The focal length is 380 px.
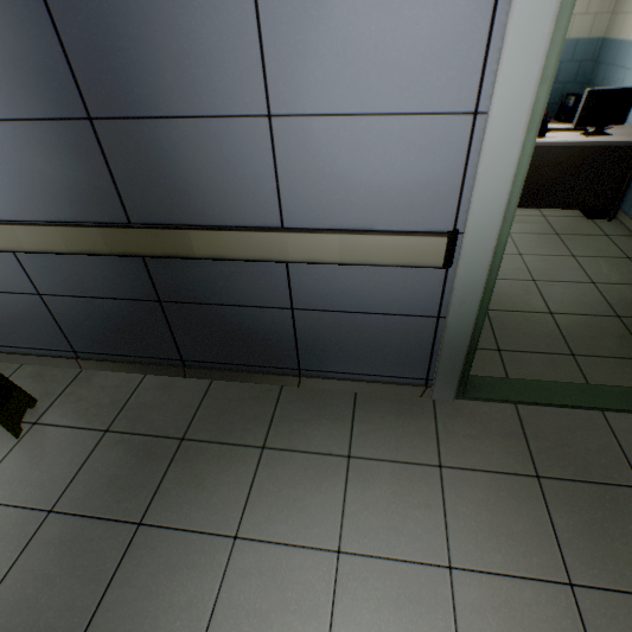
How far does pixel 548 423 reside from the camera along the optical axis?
86.9 inches

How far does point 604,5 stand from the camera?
4836mm

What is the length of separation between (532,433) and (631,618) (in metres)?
0.89

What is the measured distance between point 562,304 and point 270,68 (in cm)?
290

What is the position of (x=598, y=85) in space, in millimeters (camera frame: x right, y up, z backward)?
(3725, 3022, -5035)

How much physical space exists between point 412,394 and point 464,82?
170 centimetres

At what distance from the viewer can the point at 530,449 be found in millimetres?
2077

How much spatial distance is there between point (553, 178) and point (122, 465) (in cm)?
482

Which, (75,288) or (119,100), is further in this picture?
(75,288)

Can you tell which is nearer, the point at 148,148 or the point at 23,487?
the point at 148,148

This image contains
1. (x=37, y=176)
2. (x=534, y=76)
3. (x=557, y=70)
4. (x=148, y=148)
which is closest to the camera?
(x=534, y=76)

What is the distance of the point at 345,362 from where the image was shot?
237cm

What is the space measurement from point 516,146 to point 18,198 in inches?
94.4

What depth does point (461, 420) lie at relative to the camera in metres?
2.26

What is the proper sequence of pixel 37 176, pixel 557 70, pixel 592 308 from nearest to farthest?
pixel 37 176 → pixel 592 308 → pixel 557 70

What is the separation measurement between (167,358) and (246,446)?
0.87 metres

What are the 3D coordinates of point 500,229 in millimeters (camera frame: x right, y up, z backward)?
(835, 387, -1707)

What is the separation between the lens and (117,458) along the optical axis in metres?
2.19

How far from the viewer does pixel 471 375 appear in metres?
2.51

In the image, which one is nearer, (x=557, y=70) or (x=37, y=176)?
(x=37, y=176)

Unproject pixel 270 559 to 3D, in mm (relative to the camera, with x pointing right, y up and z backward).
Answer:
(-207, -1125, -1715)

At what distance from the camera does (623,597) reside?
59.5 inches

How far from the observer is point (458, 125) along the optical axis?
59.2 inches
